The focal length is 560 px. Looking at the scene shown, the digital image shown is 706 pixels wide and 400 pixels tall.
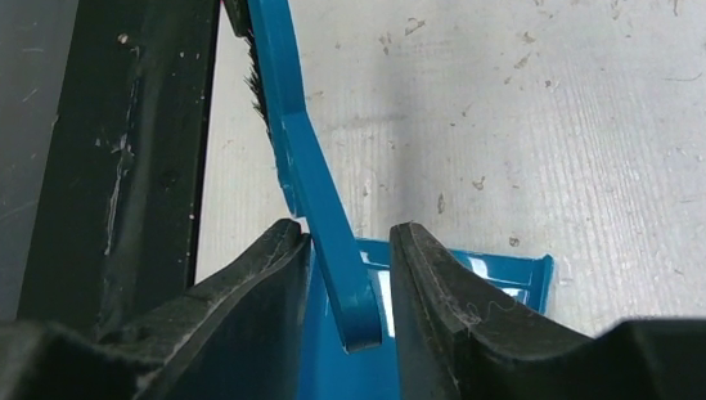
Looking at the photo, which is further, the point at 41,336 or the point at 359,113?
the point at 359,113

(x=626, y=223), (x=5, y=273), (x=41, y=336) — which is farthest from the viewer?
(x=5, y=273)

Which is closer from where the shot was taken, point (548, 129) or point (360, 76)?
point (548, 129)

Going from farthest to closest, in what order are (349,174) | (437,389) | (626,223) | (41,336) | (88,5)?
(88,5) → (349,174) → (626,223) → (437,389) → (41,336)

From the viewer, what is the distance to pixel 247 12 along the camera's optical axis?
8.15 inches

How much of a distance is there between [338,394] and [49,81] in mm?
345

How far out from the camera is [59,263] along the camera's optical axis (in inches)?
15.26

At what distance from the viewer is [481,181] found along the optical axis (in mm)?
312

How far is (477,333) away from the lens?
0.075 meters

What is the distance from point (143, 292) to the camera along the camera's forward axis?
14.20 inches

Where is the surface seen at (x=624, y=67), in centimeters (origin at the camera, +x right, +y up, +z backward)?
(15.1, 7.4, -30.5)

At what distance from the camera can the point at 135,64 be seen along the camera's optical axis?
16.60 inches

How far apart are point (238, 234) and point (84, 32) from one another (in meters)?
0.241

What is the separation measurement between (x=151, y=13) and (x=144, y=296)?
22.3 cm

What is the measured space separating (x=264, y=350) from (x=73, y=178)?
37.0cm

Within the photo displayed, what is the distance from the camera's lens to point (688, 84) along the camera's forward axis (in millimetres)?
291

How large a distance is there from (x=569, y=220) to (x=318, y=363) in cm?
15.4

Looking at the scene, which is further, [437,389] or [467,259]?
[467,259]

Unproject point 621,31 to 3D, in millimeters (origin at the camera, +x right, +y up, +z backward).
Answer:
(154, 96, -311)

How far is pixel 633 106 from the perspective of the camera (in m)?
0.297

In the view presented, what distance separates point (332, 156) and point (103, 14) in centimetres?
25.2

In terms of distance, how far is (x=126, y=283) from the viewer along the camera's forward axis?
0.366m

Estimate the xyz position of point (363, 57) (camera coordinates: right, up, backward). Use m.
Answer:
(0.007, 0.094, -0.361)
